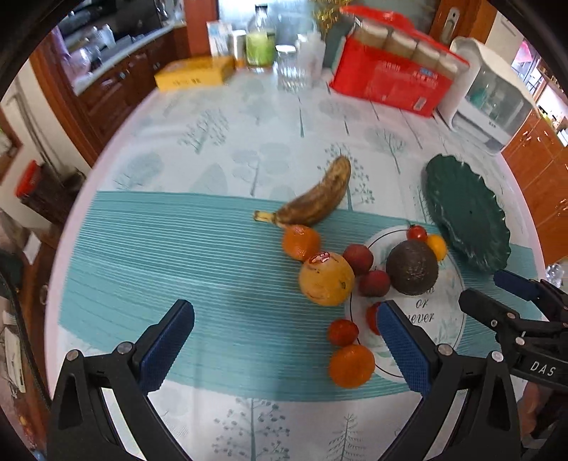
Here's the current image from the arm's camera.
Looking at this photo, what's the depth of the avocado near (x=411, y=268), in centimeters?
Its depth is about 19.5 cm.
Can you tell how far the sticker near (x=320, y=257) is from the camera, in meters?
Close to 0.194 m.
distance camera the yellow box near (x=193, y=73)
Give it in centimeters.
Roughly 36.2 cm.
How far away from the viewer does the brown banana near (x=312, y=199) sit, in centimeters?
23.7 cm from the camera.
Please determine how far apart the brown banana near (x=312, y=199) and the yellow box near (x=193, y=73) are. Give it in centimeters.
About 43.3 cm, straight-line.
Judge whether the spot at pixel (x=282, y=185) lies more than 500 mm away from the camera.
No
